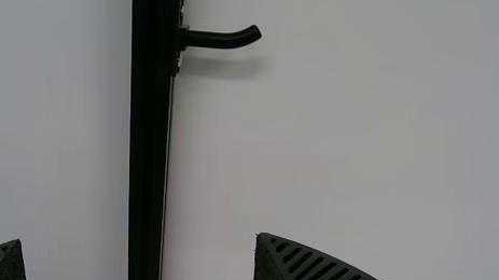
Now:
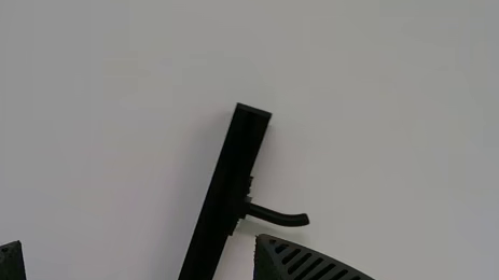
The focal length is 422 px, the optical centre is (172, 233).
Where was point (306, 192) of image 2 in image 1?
[252, 3]
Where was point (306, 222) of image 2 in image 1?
[258, 35]
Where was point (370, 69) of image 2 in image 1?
out of view
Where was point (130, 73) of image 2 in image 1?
out of view
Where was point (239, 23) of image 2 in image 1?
out of view
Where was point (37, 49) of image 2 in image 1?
out of view
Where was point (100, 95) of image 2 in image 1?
out of view
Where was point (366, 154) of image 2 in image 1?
out of view
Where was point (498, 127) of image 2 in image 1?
out of view
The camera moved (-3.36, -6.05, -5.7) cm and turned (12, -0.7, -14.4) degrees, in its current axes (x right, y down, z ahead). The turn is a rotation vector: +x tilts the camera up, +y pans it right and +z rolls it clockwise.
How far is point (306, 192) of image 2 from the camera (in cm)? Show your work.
Match in image 1: (252, 3)
Lens distortion: small
Without the rotation = (252, 3) rotated by (-12, 0.7, 14.4) degrees = (291, 131)
Disparity in y = 131 − 192 = -61 px
Pixels from centre = 131 − 233 = -102 px
Depth = (focal length × move down − pixels from centre × move ahead) / disparity = (422 × (-6.05) − (-102) × (-5.7)) / (-61) = (-2553.1 − 581.4) / (-61) = -3134.5 / (-61) = 51.4 cm
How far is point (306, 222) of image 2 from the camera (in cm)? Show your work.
Match in image 1: (258, 35)
Lens distortion: small
Without the rotation = (258, 35) rotated by (-12, 0.7, 14.4) degrees = (291, 159)
Disparity in y = 159 − 222 = -63 px
Pixels from centre = 159 − 233 = -74 px
Depth = (focal length × move down − pixels from centre × move ahead) / disparity = (422 × (-6.05) − (-74) × (-5.7)) / (-63) = (-2553.1 − 421.8) / (-63) = -2974.9 / (-63) = 47.2 cm
